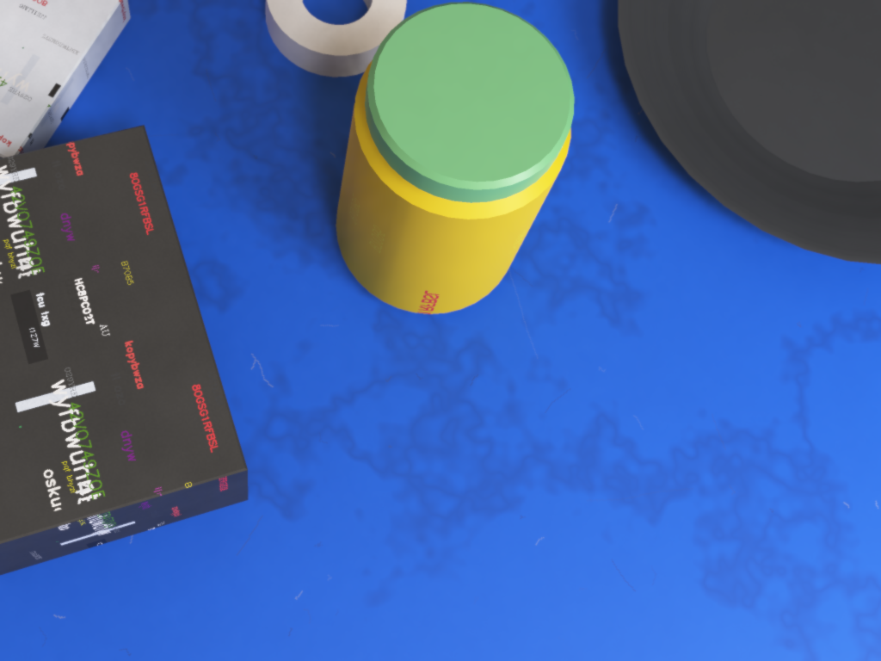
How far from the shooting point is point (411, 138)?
0.44 metres

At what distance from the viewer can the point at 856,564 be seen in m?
0.55

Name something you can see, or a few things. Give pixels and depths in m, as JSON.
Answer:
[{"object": "jar", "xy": [451, 154], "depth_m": 0.442}]

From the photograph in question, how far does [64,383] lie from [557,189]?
0.23 m

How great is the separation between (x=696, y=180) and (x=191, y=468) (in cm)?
25.2

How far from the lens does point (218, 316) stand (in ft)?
1.80

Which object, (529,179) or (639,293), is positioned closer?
(529,179)

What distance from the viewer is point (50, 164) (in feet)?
1.63

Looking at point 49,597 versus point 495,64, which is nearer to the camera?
point 495,64

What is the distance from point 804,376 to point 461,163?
21.6 cm

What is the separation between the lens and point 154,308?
48.4cm

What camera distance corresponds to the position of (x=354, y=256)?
0.54m

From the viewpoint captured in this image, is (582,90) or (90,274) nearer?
(90,274)

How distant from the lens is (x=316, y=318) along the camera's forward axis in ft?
1.82

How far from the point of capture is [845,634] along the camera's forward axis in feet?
1.78

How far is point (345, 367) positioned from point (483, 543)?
0.300 feet

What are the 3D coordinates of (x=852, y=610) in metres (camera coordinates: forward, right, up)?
(0.546, 0.170, -0.116)

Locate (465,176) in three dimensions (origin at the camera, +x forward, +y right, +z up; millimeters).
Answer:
(441, 8, 51)
